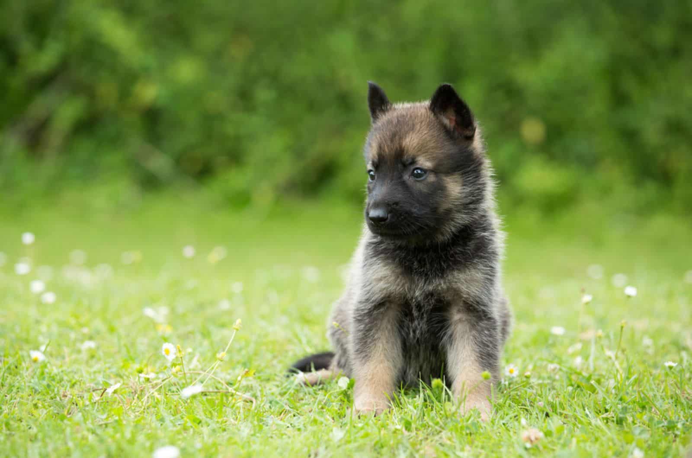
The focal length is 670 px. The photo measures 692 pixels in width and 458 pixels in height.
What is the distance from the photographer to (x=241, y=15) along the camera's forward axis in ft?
44.6

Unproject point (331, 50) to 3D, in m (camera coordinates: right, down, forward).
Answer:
(-0.29, -3.53, 13.15)

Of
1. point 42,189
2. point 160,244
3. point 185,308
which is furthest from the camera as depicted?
point 42,189

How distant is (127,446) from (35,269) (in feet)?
22.5

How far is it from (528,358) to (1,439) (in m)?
2.96

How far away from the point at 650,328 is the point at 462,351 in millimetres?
2544

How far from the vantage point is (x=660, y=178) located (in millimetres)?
12711

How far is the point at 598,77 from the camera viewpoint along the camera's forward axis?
12.3 metres

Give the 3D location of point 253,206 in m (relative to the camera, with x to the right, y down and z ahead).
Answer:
(-1.79, -0.44, 12.87)

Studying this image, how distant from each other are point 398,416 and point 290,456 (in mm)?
600

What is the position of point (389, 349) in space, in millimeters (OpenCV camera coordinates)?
(222, 609, 3369)

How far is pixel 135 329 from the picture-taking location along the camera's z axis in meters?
4.62

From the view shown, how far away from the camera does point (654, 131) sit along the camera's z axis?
12336 mm

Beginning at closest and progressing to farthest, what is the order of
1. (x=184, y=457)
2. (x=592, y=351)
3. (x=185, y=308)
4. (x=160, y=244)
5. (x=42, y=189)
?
(x=184, y=457) → (x=592, y=351) → (x=185, y=308) → (x=160, y=244) → (x=42, y=189)

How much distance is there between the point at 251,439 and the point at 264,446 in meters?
0.11

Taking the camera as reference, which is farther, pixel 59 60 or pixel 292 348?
pixel 59 60

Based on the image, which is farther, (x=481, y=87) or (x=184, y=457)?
(x=481, y=87)

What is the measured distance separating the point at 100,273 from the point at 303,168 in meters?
6.30

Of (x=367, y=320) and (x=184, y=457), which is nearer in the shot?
(x=184, y=457)

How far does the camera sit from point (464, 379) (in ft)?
10.5

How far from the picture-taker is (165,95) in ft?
43.1

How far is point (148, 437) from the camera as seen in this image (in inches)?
104

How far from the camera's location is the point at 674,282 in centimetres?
755
